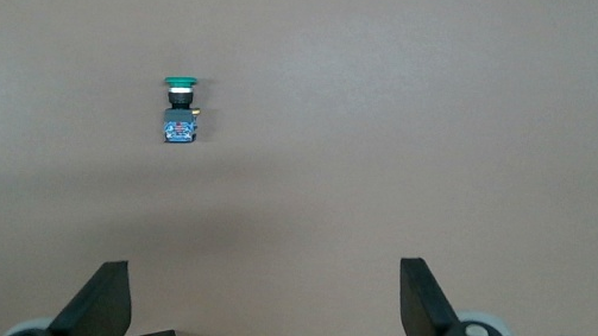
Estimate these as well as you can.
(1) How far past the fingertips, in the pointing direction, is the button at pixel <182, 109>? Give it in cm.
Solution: 38.7 cm
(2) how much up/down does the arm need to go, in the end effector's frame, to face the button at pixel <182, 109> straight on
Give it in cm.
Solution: up: 0.4 cm
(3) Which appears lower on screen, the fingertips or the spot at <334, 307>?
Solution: the spot at <334, 307>
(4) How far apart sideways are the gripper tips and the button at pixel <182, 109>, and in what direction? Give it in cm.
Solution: left: 12.0 cm
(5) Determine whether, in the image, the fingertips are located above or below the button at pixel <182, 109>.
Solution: below
